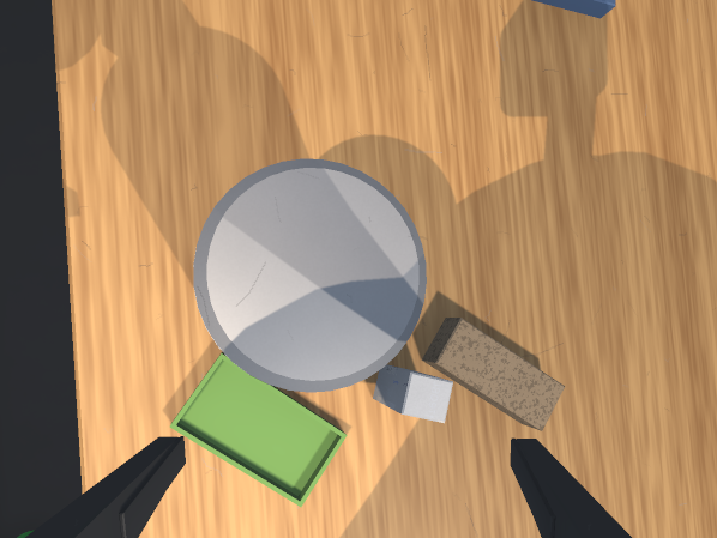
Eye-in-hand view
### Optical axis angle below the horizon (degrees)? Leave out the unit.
76

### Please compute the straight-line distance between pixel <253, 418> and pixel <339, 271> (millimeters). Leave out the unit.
127

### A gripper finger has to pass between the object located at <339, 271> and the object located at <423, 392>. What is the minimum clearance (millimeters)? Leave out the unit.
25

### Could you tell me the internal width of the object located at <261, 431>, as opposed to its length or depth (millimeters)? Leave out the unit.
36

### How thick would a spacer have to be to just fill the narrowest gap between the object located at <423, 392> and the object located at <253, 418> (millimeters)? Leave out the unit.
22

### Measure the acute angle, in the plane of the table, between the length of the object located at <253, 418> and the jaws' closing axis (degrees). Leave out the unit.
34

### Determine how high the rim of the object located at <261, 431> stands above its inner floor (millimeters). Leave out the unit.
8

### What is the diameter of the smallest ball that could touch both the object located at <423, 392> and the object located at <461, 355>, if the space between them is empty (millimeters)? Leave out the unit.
6

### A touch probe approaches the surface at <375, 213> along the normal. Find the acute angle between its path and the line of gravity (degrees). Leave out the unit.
0

